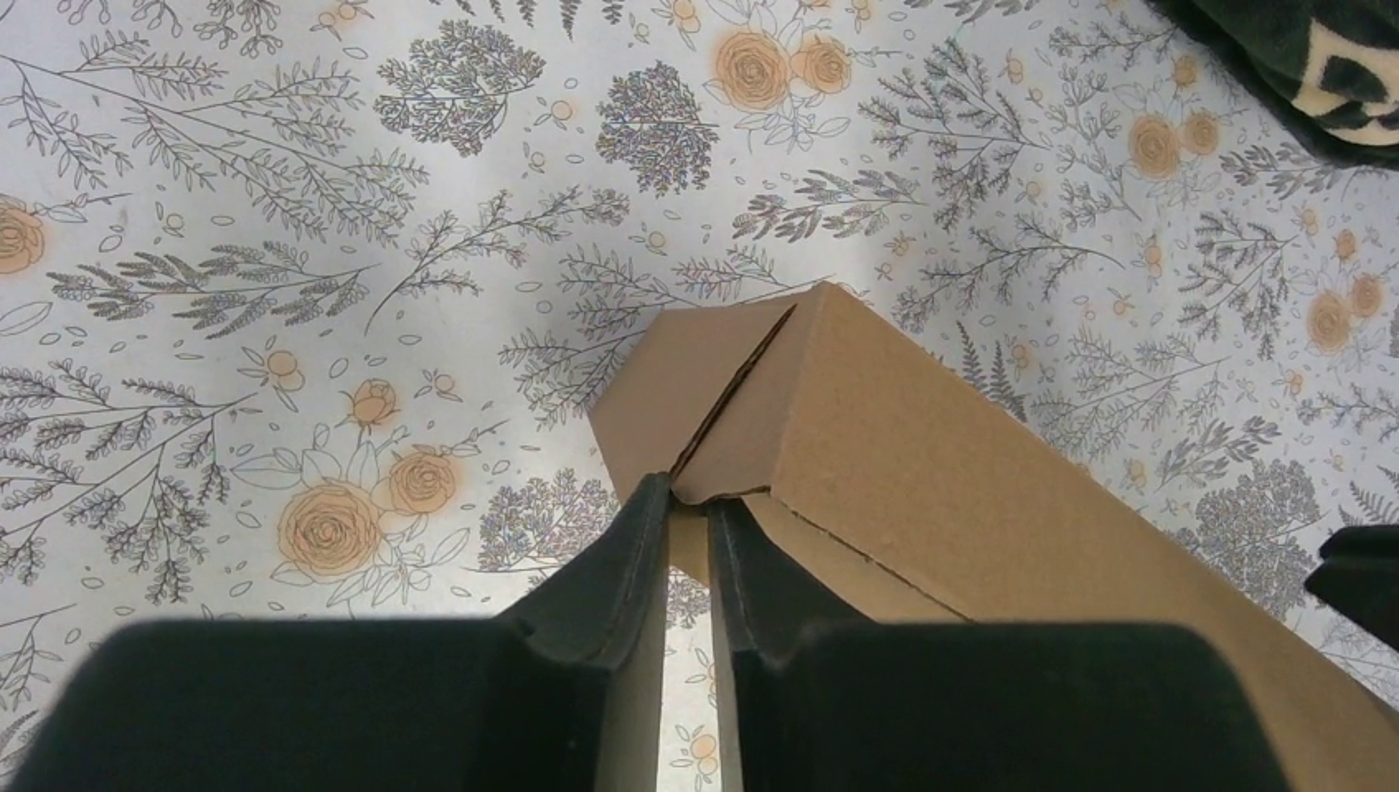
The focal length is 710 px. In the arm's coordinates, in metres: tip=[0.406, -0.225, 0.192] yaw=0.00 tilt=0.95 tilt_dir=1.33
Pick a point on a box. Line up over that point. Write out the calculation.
Box: pixel (774, 396)
Where the gripper would land: (572, 459)
Error right in the picture ≈ 0.013 m
Error up in the picture ≈ 0.019 m
Picture right, in the arm's axes = (cos(yaw), sin(yaw)) = (cos(0.00), sin(0.00)) = (1.000, 0.000)
Picture up, in the arm's axes = (-sin(yaw), cos(yaw)) = (0.000, 1.000)
Move = error right · picture right + error up · picture up = 0.013 · (1.000, 0.000) + 0.019 · (0.000, 1.000) = (0.013, 0.019) m
Goal = tip + move = (0.406, -0.225) + (0.013, 0.019) = (0.419, -0.206) m
Length of the move = √(0.013² + 0.019²) = 0.023 m
Lined up before moving (within 0.02 m)? 0.023 ≥ 0.02, so no
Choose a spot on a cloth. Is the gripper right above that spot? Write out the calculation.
Cloth: pixel (367, 207)
Where the gripper would land: (572, 459)
Error right in the picture ≈ -0.088 m
Error up in the picture ≈ 0.108 m
Picture right, in the arm's axes = (cos(yaw), sin(yaw)) = (cos(0.00), sin(0.00)) = (1.000, 0.000)
Picture up, in the arm's axes = (-sin(yaw), cos(yaw)) = (0.000, 1.000)
Move = error right · picture right + error up · picture up = -0.088 · (1.000, 0.000) + 0.108 · (0.000, 1.000) = (-0.088, 0.108) m
Goal = tip + move = (0.406, -0.225) + (-0.088, 0.108) = (0.318, -0.117) m
Length of the move = √((-0.088)² + 0.108²) = 0.139 m
Lined up (within 0.02 m)? 0.139 ≥ 0.02, so no
